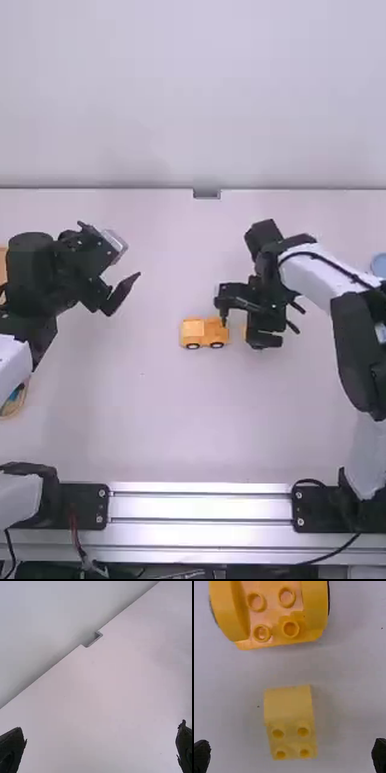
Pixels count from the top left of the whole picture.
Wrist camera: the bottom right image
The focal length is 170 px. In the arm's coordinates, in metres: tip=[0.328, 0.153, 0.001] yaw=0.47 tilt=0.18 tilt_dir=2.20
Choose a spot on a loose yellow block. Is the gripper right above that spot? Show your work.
Loose yellow block: pixel (289, 721)
Spot straight below the gripper: (293, 733)
Offset right in the image ≈ -0.002 m
Offset up in the image ≈ 0.009 m
Image right, in the arm's axes = (cos(yaw), sin(yaw)) = (cos(0.47), sin(0.47)) = (0.892, 0.453)
Image up, in the arm's axes = (-sin(yaw), cos(yaw)) = (-0.453, 0.892)
Move = offset right × image right + offset up × image up = -0.002 × (0.892, 0.453) + 0.009 × (-0.453, 0.892) = (-0.006, 0.007) m
Goal = tip + move = (0.328, 0.153) + (-0.006, 0.007) = (0.322, 0.160) m
Distance to move = √((-0.006)² + 0.007²) = 0.009 m
Lined up (within 0.02 m)? 0.009 < 0.02, so yes
